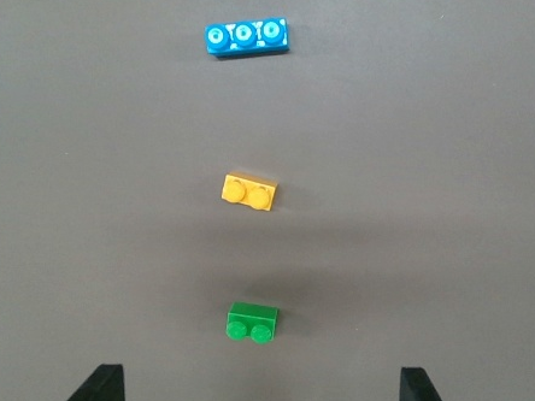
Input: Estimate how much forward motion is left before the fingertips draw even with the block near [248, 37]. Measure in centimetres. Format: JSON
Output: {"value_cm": 39.3}
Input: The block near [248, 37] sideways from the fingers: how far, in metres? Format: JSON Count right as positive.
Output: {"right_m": -0.043}
